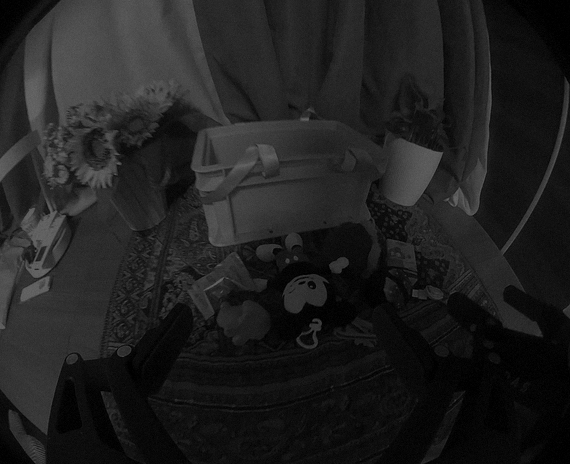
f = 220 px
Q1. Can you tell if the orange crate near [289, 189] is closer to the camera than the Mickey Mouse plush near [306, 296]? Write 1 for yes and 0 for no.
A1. 0

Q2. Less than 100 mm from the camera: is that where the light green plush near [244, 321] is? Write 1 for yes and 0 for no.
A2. 0

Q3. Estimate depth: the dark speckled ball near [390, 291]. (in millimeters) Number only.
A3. 238

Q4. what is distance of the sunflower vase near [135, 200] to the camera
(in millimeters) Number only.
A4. 312

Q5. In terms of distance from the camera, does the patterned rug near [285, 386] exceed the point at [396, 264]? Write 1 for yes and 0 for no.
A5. 0

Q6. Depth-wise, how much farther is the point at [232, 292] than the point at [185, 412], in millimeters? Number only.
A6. 99

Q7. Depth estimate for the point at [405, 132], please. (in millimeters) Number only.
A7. 339

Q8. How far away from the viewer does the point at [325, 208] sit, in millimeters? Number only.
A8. 356

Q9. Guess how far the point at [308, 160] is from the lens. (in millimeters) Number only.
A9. 268

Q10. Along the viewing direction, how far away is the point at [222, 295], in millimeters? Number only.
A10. 263

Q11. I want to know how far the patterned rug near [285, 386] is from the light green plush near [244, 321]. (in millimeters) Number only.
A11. 88

